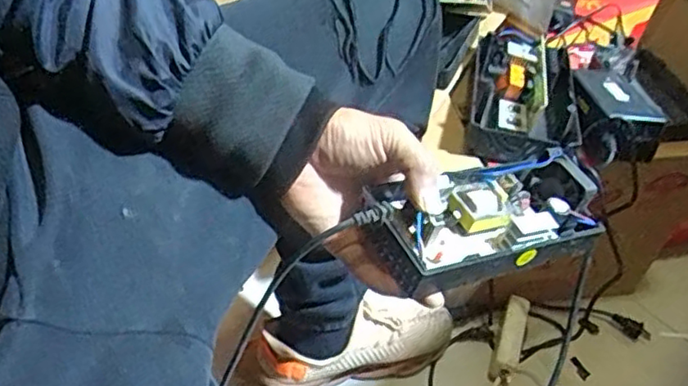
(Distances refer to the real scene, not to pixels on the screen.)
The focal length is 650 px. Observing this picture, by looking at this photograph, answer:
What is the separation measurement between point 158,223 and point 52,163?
72 millimetres

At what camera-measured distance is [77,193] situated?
0.388 meters

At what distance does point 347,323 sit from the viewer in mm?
750

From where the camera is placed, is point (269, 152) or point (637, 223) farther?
point (637, 223)

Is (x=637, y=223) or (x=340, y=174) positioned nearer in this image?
(x=340, y=174)

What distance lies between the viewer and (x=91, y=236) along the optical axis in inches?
14.83

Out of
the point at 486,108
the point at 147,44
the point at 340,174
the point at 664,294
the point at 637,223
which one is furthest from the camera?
the point at 664,294

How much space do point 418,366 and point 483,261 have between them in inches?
19.31

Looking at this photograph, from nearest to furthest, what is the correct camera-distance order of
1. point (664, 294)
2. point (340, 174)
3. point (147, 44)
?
point (147, 44)
point (340, 174)
point (664, 294)

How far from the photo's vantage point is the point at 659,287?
1040mm

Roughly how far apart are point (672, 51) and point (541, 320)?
0.412m

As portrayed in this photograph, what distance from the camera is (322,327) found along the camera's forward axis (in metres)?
0.750

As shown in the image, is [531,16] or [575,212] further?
[531,16]

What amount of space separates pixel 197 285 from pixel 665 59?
2.475 feet

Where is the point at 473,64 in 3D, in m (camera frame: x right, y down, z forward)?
(0.173, -0.172, 0.860)

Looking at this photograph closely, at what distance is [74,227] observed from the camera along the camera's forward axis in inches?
14.65

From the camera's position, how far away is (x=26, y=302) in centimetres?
32.6

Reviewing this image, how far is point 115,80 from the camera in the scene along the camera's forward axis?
39.1 cm

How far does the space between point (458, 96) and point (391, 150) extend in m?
0.442

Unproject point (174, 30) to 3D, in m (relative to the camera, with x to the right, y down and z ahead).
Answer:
(-0.104, -0.100, 0.397)

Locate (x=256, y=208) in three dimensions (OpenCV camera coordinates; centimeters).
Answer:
(-6.1, 1.1, 45.5)

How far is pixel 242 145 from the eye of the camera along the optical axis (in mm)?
418

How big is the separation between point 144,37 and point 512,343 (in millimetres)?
674
